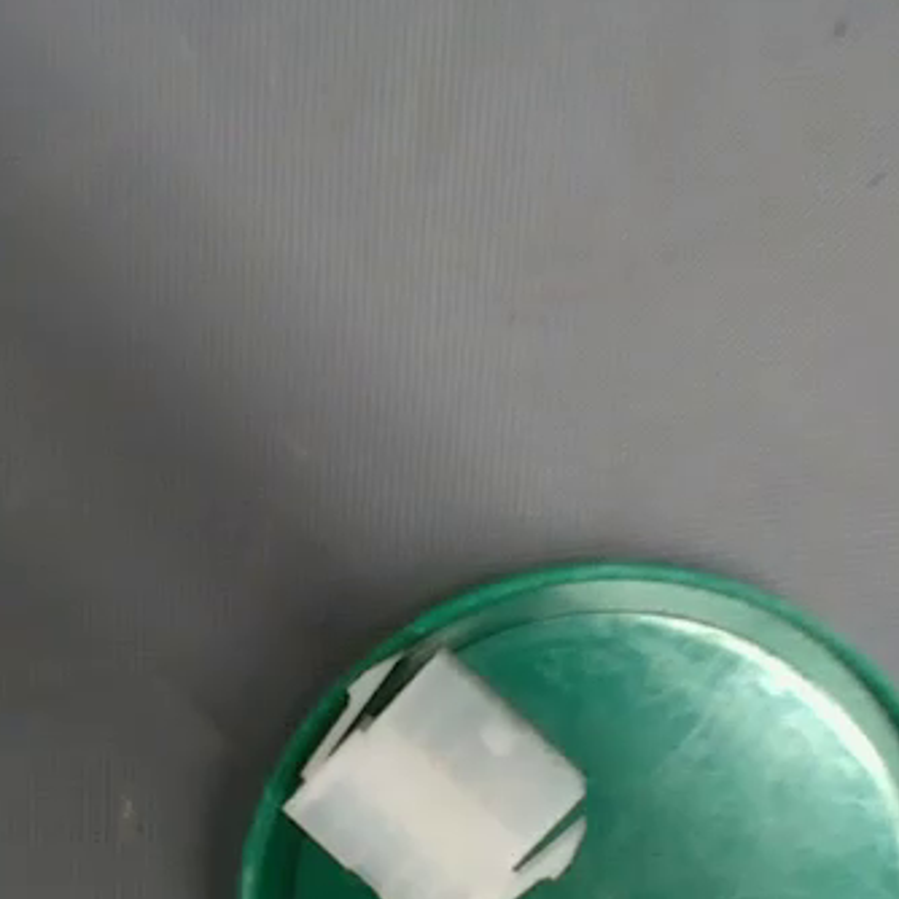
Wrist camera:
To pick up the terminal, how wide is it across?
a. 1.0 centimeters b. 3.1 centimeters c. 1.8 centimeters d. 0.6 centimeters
b
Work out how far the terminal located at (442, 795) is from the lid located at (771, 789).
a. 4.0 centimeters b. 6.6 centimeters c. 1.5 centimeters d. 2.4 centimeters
a
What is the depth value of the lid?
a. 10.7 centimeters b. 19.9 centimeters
b
